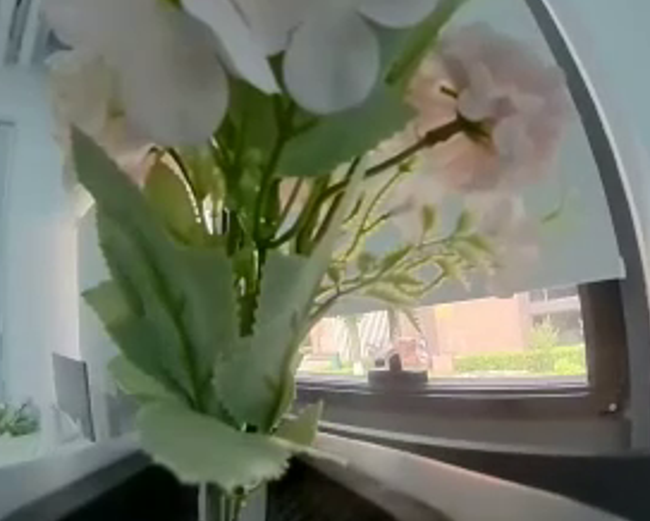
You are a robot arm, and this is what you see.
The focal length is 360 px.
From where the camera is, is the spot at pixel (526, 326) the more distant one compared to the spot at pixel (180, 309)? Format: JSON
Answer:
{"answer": true}
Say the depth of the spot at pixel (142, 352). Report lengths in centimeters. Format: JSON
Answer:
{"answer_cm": 8.7}
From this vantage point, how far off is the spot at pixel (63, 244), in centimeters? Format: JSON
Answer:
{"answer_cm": 164.1}
